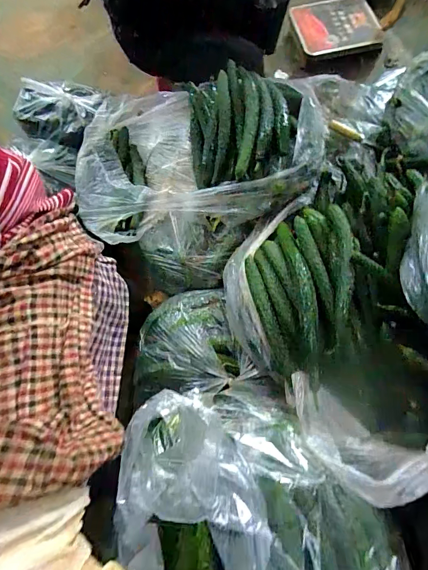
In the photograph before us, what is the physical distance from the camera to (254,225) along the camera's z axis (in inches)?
32.24

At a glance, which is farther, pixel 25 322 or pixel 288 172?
pixel 288 172

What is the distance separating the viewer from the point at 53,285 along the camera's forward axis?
0.23m

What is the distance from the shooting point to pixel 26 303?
215 millimetres

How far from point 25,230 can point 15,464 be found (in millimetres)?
132

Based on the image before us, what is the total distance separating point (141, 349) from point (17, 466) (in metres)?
0.62

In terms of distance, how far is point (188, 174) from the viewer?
0.90 meters

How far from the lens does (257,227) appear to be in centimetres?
81.8

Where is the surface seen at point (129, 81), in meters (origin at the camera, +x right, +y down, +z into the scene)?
(-0.395, -0.949, 1.542)

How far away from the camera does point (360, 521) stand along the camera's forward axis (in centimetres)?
50.6

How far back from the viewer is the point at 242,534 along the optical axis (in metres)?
0.41

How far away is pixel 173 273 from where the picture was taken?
2.890 feet

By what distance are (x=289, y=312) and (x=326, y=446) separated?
22.6 cm

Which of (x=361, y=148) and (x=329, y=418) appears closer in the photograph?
(x=329, y=418)

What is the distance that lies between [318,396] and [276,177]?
44.3 centimetres

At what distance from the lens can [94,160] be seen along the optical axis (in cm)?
92.6

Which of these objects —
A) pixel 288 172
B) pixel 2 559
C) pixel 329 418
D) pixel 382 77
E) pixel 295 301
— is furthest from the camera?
pixel 382 77

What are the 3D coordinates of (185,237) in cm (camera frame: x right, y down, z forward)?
(-7.0, -11.8, 85.2)

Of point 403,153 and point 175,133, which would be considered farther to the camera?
point 175,133

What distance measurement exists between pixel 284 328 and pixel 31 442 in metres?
0.53

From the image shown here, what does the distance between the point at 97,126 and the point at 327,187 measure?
2.119 feet

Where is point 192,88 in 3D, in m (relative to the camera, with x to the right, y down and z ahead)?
(-0.058, -0.521, 0.876)

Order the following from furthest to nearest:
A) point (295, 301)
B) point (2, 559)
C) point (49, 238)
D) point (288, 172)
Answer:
point (288, 172), point (295, 301), point (49, 238), point (2, 559)
